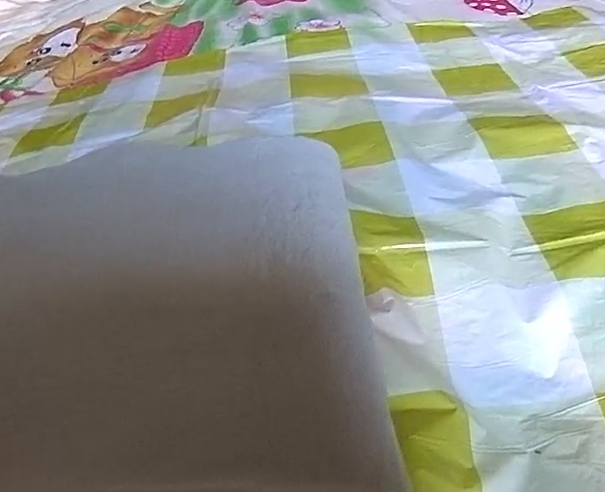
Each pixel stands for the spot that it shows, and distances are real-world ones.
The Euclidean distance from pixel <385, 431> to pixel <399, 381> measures four centimetres.
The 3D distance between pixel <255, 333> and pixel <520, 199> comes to seventeen centimetres.
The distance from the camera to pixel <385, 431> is nineteen centimetres.
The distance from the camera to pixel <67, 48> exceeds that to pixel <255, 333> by fifty-three centimetres.
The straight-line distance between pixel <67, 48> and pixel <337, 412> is seventy centimetres.
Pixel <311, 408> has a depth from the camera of twenty centimetres.
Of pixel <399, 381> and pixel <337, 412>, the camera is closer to pixel <337, 412>.
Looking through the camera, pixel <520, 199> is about thirty-three centimetres away.
